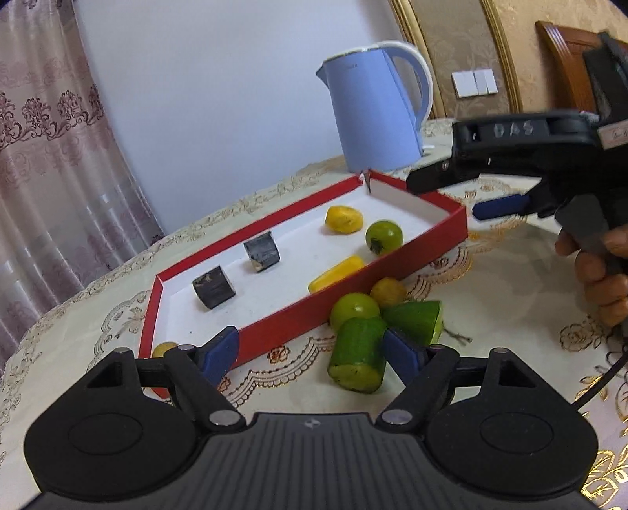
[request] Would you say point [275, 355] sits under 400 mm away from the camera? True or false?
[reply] True.
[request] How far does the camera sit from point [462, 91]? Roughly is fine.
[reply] About 805 mm.
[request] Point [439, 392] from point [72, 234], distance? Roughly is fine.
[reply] About 1153 mm.
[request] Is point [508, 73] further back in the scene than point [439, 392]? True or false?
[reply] True.
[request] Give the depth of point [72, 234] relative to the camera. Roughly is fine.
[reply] About 788 mm.
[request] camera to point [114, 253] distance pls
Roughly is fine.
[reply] About 1026 mm.
